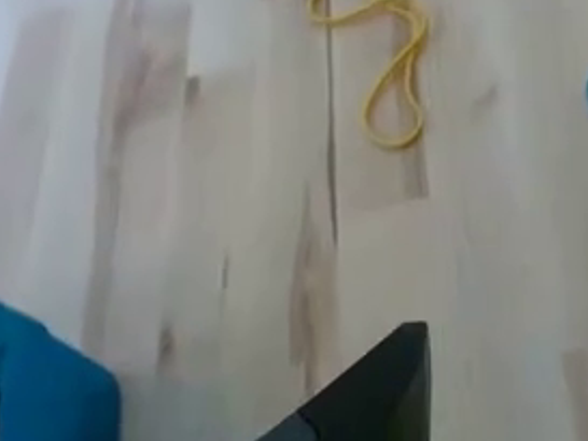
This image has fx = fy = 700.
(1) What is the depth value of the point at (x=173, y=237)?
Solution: It's 0.357 m away.
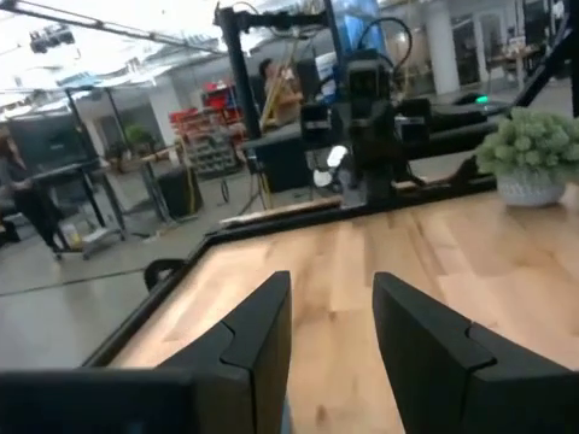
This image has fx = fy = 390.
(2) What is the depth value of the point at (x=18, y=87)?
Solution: It's 4.398 m away.
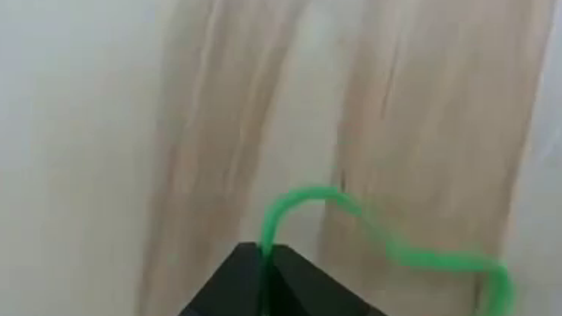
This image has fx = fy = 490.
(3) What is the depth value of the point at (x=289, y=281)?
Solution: It's 0.085 m away.
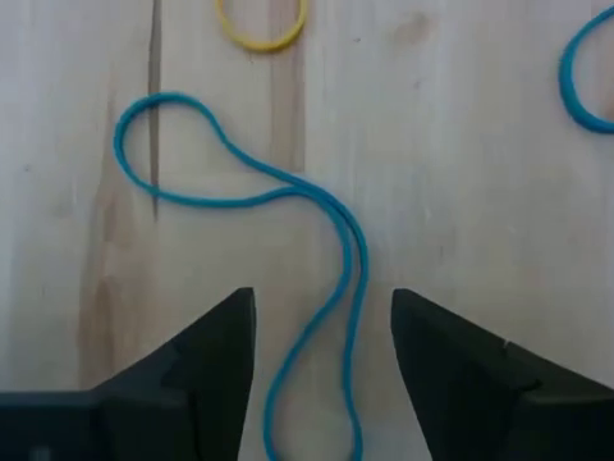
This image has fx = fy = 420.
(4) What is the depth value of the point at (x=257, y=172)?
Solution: It's 0.123 m away.
